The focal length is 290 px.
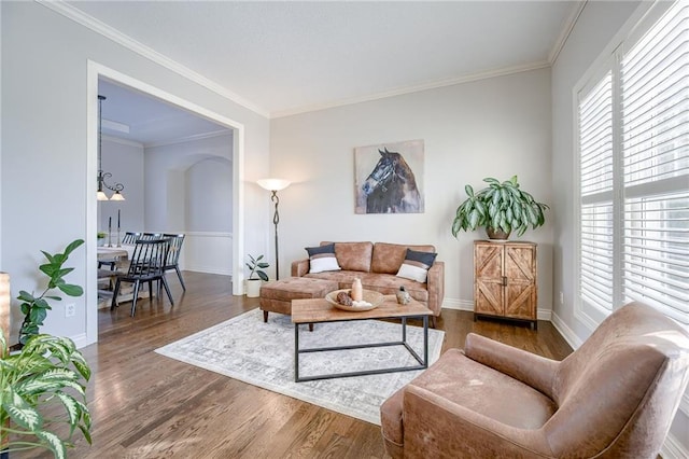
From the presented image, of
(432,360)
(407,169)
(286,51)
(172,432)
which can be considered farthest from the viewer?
(407,169)

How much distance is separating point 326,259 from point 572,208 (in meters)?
2.84

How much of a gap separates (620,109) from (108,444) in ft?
11.9

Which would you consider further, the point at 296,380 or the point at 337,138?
the point at 337,138

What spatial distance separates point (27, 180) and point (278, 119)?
3.47 metres

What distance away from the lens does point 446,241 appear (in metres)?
3.95

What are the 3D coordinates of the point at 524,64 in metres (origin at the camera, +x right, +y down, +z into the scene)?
(2.16, -1.98, 3.49)

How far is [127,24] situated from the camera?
2.86 meters

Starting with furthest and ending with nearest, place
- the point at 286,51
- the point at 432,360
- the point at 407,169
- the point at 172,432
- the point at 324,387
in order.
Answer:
1. the point at 407,169
2. the point at 286,51
3. the point at 432,360
4. the point at 324,387
5. the point at 172,432

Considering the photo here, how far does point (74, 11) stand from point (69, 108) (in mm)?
884

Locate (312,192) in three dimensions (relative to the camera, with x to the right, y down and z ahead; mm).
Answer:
(-528, -618, 4852)

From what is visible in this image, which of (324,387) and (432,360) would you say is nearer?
(324,387)

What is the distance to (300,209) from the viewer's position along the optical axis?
4.95 m

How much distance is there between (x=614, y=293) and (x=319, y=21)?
3.28 meters

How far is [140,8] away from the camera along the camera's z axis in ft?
8.65

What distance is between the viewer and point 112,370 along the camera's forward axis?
2.30 metres

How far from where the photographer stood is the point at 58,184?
2600mm

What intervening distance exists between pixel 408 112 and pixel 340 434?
391cm

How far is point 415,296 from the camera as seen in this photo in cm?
319

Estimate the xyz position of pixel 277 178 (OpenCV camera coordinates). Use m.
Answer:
(-1.19, -0.91, 5.17)

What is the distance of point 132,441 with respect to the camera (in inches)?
61.5

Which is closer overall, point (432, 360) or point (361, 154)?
point (432, 360)

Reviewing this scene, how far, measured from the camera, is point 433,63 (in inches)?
138
